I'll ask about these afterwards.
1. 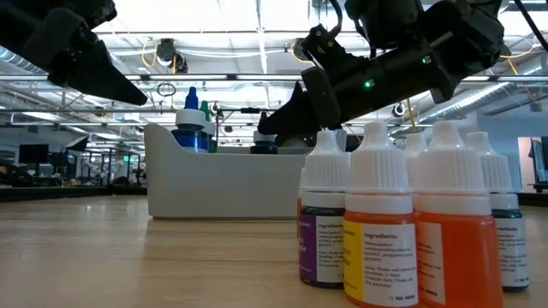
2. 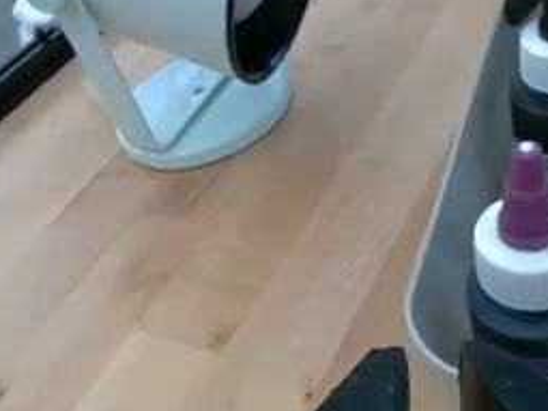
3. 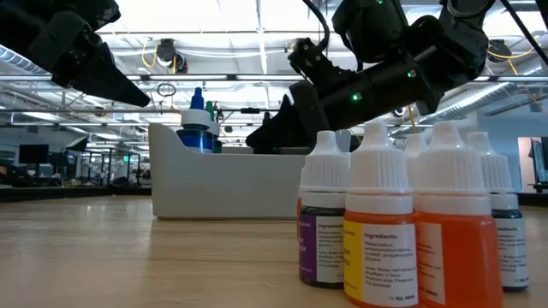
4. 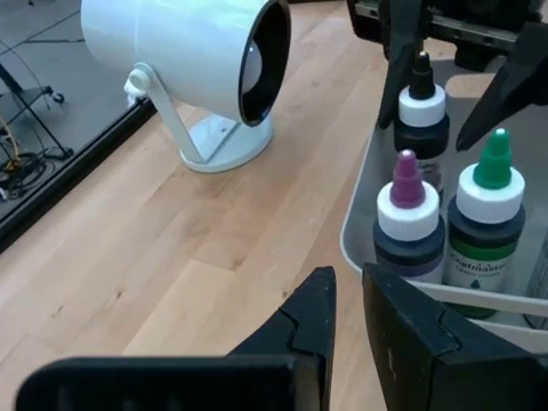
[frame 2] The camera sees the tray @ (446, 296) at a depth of 7.7 in.
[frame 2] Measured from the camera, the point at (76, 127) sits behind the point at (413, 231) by 5.8 in.
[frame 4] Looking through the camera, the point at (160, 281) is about 12.0 in away.
